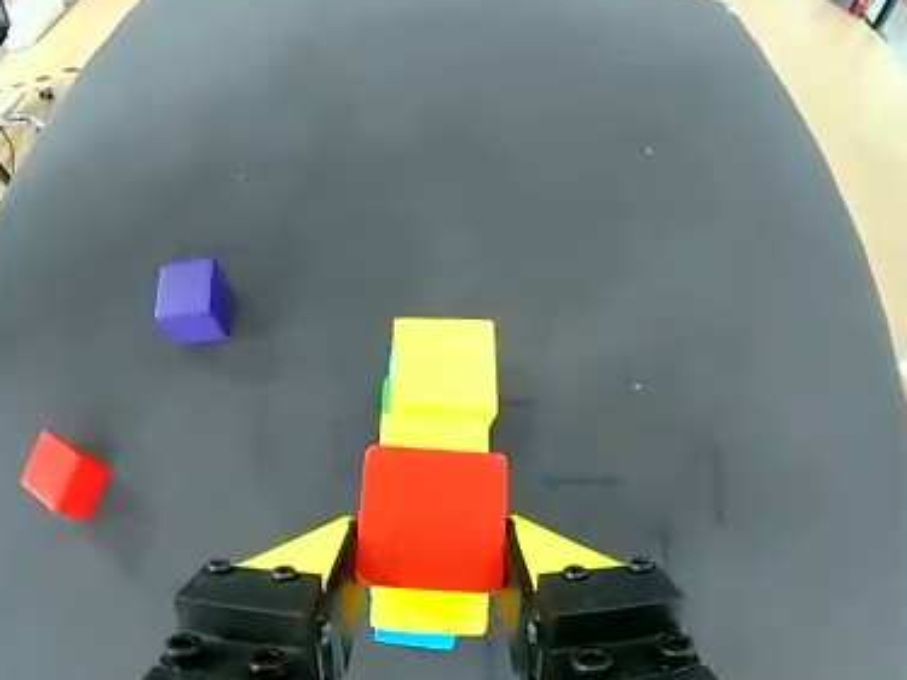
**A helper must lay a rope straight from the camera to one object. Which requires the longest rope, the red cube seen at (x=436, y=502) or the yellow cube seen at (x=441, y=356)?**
the yellow cube

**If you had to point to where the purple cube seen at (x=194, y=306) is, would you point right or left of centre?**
left

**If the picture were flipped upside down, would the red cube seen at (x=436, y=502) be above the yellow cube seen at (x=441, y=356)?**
yes

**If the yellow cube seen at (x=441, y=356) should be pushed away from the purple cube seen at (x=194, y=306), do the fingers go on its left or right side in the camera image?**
left

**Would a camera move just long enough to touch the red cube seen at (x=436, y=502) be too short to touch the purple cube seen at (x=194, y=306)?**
yes

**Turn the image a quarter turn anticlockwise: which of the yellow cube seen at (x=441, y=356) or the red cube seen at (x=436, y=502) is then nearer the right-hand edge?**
the red cube

